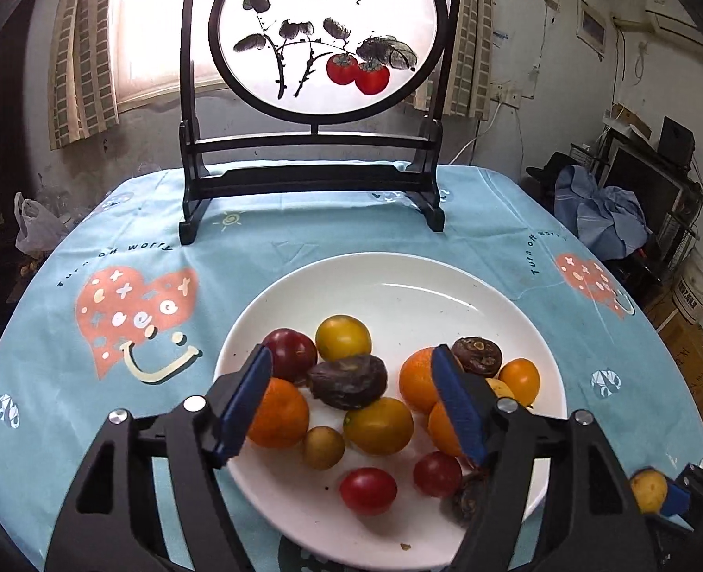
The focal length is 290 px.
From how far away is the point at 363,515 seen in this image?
12.8 cm

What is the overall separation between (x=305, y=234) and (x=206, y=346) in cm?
18.0

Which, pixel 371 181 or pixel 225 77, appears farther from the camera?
pixel 371 181

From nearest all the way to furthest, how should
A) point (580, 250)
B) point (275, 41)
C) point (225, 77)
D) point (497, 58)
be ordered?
point (275, 41), point (225, 77), point (580, 250), point (497, 58)

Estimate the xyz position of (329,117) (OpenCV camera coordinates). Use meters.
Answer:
(-0.027, -0.215, 0.317)

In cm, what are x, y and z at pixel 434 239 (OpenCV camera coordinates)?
(11.0, -6.1, 36.3)

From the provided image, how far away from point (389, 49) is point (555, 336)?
1.238 ft

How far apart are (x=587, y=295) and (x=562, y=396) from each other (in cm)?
20.9

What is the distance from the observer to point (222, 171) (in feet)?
1.397

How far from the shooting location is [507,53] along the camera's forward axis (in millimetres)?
709

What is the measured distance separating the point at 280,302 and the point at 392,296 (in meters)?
0.102

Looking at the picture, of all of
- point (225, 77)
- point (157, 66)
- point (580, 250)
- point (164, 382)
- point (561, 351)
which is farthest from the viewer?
point (157, 66)

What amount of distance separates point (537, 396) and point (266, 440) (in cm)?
20.0

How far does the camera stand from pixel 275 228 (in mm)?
341

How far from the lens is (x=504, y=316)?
0.235 metres

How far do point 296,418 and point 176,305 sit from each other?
0.170m

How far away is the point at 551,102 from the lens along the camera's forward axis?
2.787ft

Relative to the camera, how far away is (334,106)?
1.014ft

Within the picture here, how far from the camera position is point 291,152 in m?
0.904

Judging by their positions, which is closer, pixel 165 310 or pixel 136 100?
pixel 165 310

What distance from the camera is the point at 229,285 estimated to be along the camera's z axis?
259mm

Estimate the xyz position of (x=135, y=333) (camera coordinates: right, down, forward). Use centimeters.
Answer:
(-19.5, 4.6, 20.1)
